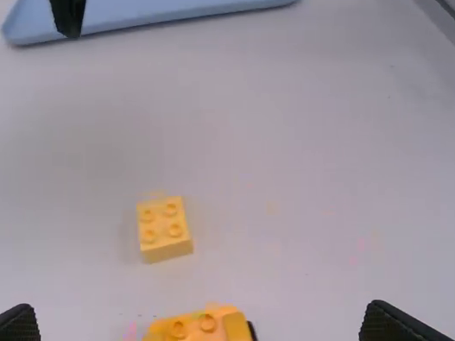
How far left or right of the fingertips is the yellow block at 163,230 (millimetres)? Roughly is fine. 23 millimetres to the left
Would the yellow block at 163,230 remain out ahead of the end effector after it moves 50 millimetres forward? yes
